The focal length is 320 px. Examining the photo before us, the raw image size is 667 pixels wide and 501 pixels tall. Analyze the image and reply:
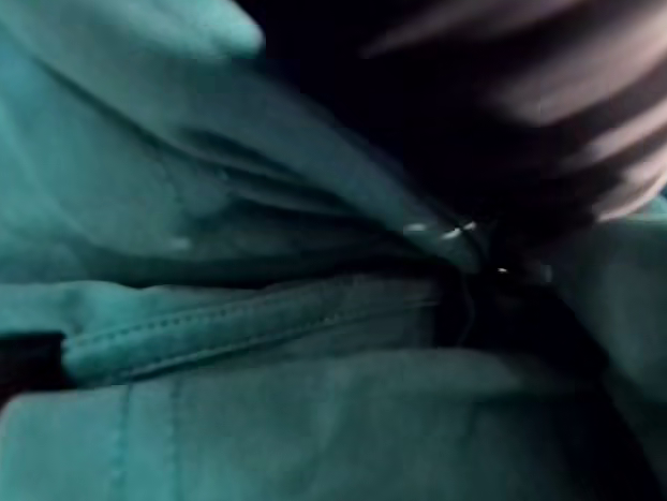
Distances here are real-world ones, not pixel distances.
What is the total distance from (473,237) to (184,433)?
0.236ft

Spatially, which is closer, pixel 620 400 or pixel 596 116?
pixel 620 400

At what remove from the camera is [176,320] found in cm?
6.9

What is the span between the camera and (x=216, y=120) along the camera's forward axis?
6.9 centimetres

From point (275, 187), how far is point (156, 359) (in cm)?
4.5

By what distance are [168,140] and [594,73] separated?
0.100 m

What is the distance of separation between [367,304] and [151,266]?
5.3 centimetres

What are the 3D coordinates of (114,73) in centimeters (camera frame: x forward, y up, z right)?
(6.7, 3.5, -4.4)

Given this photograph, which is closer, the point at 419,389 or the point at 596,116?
the point at 419,389

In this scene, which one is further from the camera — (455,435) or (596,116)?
(596,116)

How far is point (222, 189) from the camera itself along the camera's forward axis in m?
0.077

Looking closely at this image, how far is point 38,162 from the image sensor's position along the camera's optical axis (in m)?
0.073

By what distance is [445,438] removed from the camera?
0.195 feet

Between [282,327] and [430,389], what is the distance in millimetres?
34

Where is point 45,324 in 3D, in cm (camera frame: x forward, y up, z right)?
(6.7, -1.5, -5.8)

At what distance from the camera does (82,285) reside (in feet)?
0.240

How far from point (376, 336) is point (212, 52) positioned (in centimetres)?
6.9

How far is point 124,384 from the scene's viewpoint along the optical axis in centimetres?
6.3

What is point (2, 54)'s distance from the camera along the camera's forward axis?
0.216 feet

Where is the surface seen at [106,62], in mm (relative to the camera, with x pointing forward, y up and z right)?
(66, 37, -45)

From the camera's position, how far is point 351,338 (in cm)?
7.6
